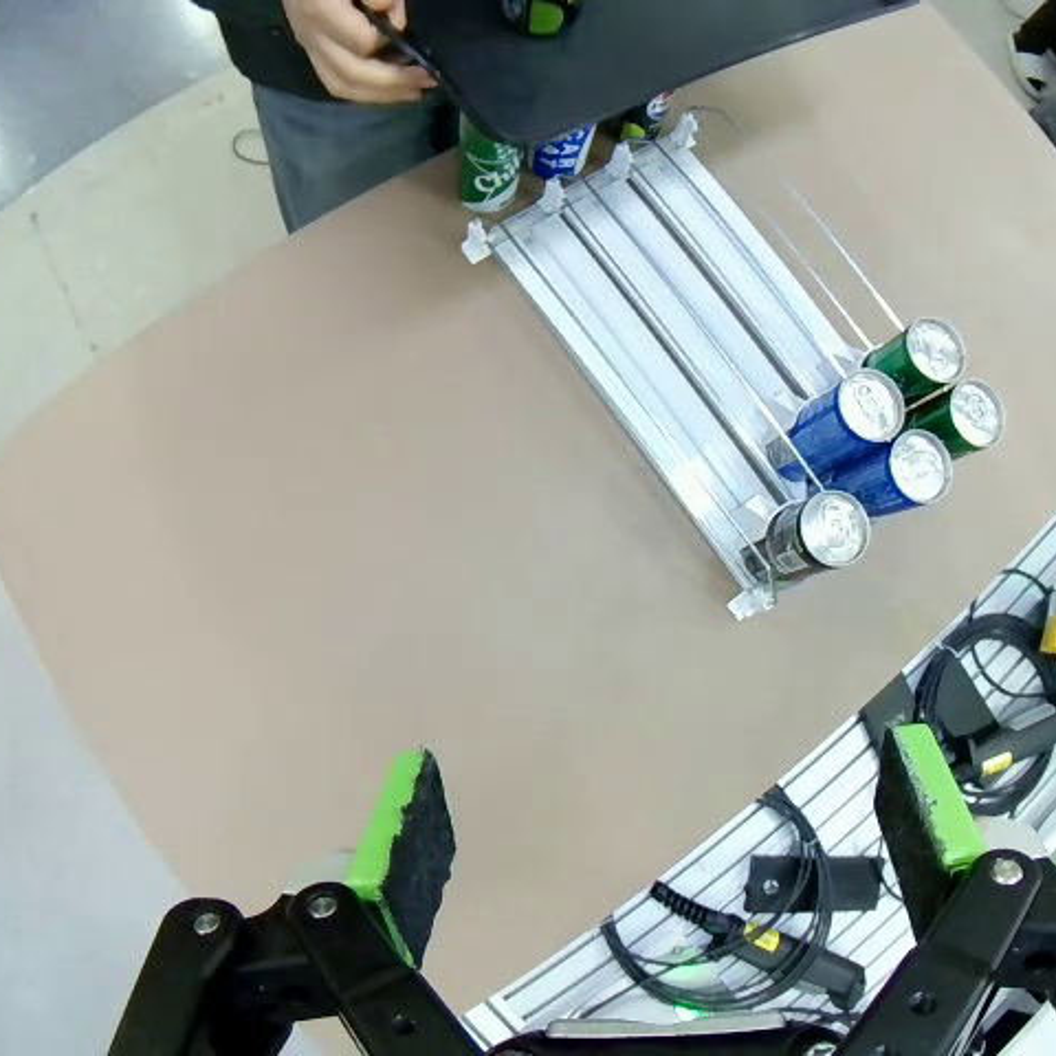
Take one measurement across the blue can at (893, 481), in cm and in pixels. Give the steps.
Real size ≈ 4.2 cm
Opposite edges: (877, 452), (907, 506)
Size in pixels = √((907 − 877)² + (506 − 452)²) = 62 px
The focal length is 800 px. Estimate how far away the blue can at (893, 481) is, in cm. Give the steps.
Depth = focal length × real size ÷ size in pixels = 800 × 4.2 ÷ 62 = 54.2 cm
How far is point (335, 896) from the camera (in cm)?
9.7
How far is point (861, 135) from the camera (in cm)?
72.6
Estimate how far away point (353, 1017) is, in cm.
7.8
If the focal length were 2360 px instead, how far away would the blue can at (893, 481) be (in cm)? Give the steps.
Depth = focal length × real size ÷ size in pixels = 2360 × 4.2 ÷ 62 = 159.9 cm
